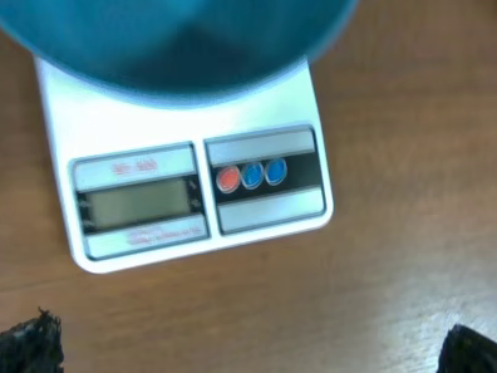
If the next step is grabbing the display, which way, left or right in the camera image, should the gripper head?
left
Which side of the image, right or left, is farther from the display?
right
